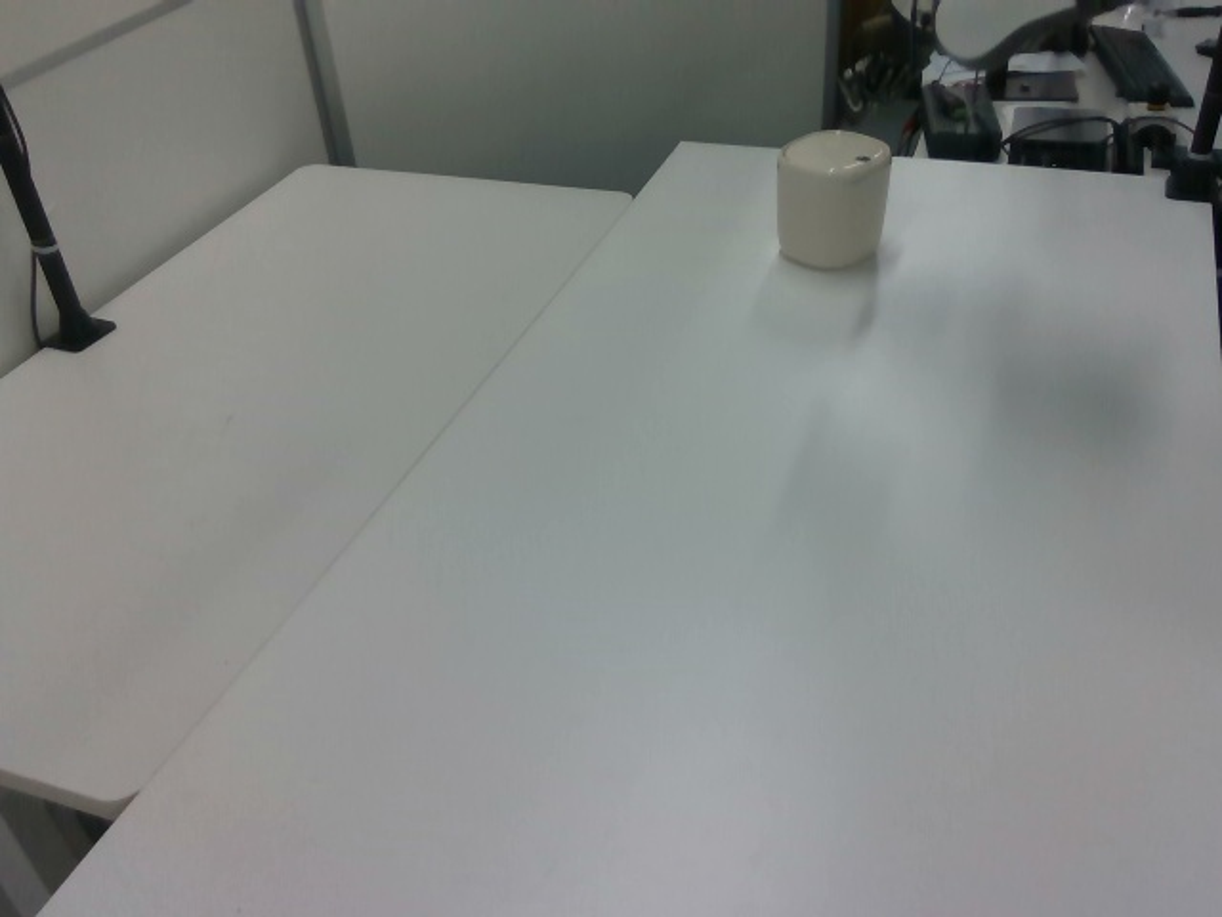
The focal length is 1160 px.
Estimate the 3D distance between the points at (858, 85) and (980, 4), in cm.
24.8
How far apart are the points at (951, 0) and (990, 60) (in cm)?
6.5
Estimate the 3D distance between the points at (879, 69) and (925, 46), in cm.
6.1
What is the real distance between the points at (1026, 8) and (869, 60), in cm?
26.9
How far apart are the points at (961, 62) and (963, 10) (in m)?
0.052
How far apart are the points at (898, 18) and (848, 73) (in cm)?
7.9
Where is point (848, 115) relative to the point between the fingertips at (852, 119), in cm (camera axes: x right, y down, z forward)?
-0.8, 0.0, -1.6
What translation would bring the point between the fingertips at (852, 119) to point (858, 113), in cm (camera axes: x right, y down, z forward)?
0.2, 0.0, -2.4
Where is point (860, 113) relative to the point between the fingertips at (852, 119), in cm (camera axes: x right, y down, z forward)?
0.4, 0.1, -2.6
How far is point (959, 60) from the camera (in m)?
1.111
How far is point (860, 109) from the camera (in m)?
1.376
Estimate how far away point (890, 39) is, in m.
1.260
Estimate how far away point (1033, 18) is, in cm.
104.5
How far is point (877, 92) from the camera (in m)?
1.335
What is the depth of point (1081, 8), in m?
1.017
